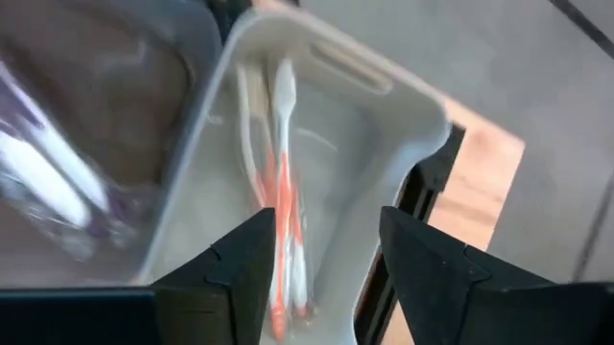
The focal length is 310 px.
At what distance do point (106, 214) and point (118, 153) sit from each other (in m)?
0.055

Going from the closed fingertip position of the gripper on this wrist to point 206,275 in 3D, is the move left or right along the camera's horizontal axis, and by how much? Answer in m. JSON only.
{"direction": "left", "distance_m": 0.030}

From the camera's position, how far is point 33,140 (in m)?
0.151

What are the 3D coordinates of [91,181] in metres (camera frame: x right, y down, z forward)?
(-0.109, 0.006, 0.158)

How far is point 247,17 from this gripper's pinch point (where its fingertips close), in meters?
0.099

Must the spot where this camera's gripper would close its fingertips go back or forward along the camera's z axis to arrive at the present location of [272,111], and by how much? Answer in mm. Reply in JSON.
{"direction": "forward", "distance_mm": 84}

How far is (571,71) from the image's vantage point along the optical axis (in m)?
1.562

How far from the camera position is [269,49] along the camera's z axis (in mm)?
173

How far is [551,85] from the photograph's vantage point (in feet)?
5.017

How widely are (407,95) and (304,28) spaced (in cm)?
7.5

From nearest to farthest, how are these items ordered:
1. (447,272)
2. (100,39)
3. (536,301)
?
(536,301) → (447,272) → (100,39)

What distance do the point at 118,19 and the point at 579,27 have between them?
6.889 feet

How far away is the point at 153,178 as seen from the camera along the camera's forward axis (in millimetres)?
209

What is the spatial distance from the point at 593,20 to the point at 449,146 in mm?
2000

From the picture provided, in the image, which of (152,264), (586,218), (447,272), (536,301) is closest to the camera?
(536,301)

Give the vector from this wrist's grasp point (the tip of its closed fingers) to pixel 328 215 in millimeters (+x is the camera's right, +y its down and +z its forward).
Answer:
(8, 17, 136)

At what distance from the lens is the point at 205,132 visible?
21.5 cm

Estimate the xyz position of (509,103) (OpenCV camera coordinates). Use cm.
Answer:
(95.9, -31.2, 145.2)

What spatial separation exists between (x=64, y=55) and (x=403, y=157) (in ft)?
0.724

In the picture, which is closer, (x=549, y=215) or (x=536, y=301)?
(x=536, y=301)

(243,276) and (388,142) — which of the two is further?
(388,142)

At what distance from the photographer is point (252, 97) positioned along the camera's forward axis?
192 millimetres

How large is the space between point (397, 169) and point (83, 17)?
0.218 meters

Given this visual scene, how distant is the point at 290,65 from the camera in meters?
0.188

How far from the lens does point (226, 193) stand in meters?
0.226

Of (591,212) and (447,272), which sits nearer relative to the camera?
(447,272)

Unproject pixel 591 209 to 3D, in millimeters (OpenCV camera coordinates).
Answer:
(1643, 229, 1776)
